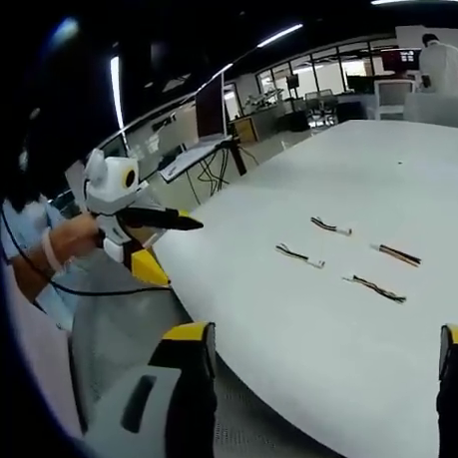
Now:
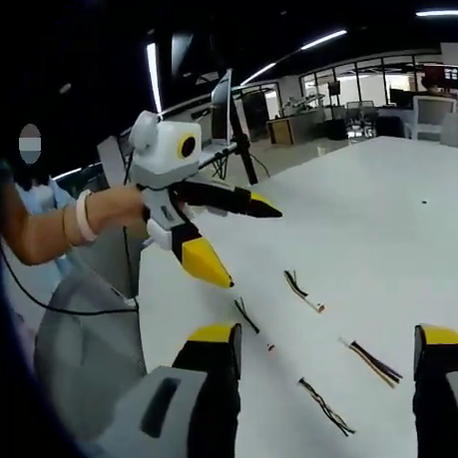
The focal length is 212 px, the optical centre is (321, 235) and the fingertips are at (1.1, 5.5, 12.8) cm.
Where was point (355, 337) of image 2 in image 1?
[381, 242]
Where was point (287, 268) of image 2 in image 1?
[312, 216]
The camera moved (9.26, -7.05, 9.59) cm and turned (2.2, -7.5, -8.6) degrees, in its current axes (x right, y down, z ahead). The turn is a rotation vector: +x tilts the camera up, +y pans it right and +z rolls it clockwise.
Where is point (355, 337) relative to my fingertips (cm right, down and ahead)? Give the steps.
Match in image 1: (381, 242)
Lens distortion: too large to triangulate
Estimated depth ≈ 21.3 cm
Right of the camera ≈ 3.8 cm
Down from the camera ≈ 11.3 cm
Offset = (right, down, depth) − fingertips = (3.8, 11.3, 21.3) − (1.1, 5.5, 12.8) = (2.7, 5.8, 8.5) cm
Between the fingers? no
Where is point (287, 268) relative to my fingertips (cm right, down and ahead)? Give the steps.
Match in image 1: (312, 216)
Lens distortion: small
With the camera's turn undone = (312, 216) rotated by (-2.2, 7.5, 8.6) degrees = (342, 225)
Parallax in x = 342 − 287 = 55 px
Pixels from centre = 342 − 321 = 21 px
Depth = (focal length × move right − pixels from centre × move ahead) ÷ parallax = (212 × 9.26 − 21 × 9.59) ÷ 55 = (1963.12 − 201.39) ÷ 55 = 1761.73 ÷ 55 = 32.0 cm
Right of the camera = (x − centre x) × depth ÷ focal length = (287 − 321) × 32.0 ÷ 212 = -5.1 cm
Down from the camera = (y − centre y) × depth ÷ focal length = (268 − 235) × 32.0 ÷ 212 = 5.0 cm
Offset = (right, down, depth) − fingertips = (-5.1, 5.0, 32.0) − (1.1, 5.5, 12.8) = (-6.2, -0.5, 19.2) cm
Between the fingers? no
